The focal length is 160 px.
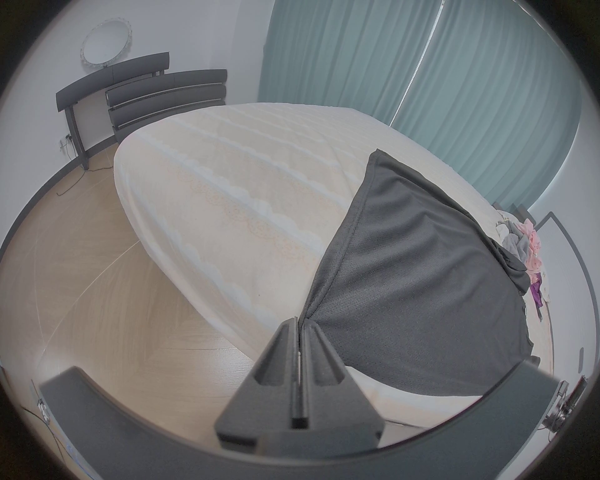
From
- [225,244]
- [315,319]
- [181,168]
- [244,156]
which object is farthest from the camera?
[244,156]

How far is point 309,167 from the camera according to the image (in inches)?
8.45

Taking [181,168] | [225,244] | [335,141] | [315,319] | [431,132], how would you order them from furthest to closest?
[431,132] → [335,141] → [181,168] → [225,244] → [315,319]

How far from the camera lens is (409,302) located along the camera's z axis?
0.400 ft

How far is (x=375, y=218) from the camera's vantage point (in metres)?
0.172

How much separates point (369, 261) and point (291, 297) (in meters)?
0.074

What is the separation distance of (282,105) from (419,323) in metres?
0.699

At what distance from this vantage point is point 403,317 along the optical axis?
0.371ft

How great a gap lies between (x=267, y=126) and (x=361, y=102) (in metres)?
1.540

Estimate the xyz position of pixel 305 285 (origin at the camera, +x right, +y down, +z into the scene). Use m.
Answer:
(0.005, 0.034, 0.120)

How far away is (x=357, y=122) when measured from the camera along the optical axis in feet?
2.018

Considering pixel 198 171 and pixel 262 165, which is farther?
pixel 262 165

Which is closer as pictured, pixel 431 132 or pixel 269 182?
pixel 269 182

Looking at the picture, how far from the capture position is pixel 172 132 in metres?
0.208

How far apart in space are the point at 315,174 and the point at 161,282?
0.590 m

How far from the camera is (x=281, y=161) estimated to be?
0.680ft

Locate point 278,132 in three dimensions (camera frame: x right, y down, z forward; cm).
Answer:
(-4.0, -21.3, 28.3)

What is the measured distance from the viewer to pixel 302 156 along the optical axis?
232 millimetres

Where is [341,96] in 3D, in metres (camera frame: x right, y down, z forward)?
(0.419, -1.422, 1.242)

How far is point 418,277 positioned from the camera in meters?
0.136

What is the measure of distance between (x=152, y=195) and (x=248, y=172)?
119 mm

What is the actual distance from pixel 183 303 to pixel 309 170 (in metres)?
0.528

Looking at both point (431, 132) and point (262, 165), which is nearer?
point (262, 165)
